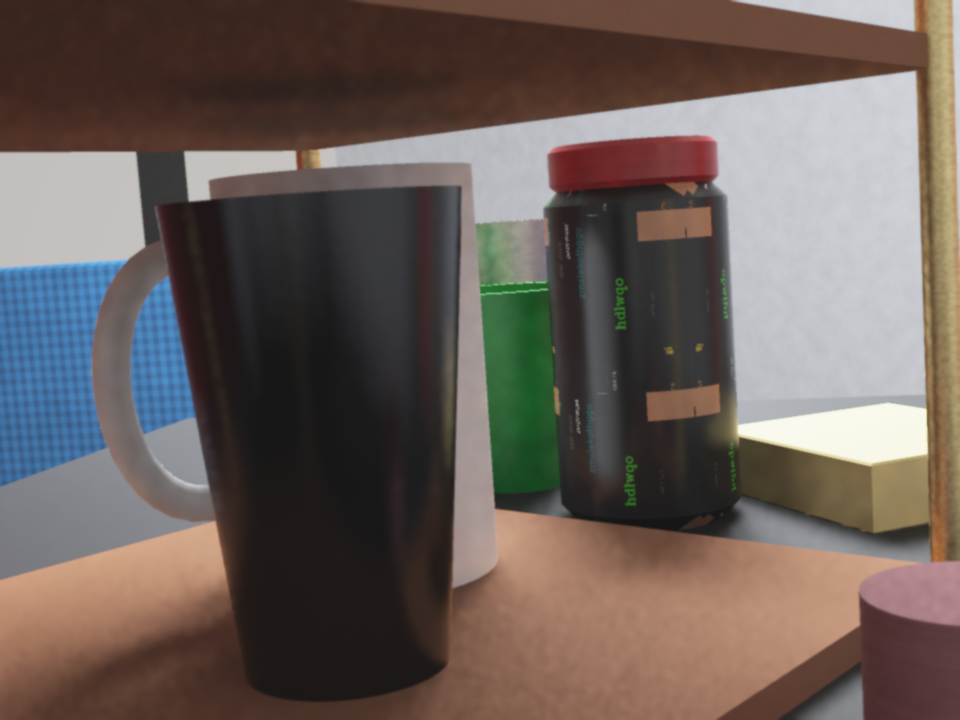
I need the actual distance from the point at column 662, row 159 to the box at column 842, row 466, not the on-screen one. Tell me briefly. ~11.4 cm
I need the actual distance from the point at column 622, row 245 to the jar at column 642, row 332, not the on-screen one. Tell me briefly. ~2.9 cm
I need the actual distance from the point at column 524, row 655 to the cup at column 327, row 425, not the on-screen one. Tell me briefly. ~7.4 cm
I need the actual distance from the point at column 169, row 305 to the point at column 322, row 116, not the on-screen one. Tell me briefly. ~148.0 cm
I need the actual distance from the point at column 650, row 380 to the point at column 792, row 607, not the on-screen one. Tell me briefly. ~11.7 cm
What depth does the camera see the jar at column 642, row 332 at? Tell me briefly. About 40.9 cm from the camera.
